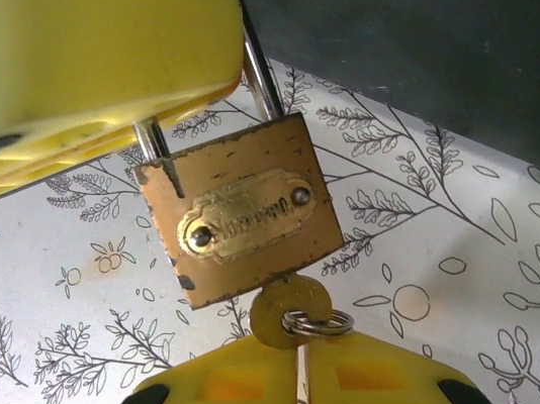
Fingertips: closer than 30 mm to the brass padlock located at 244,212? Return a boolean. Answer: false
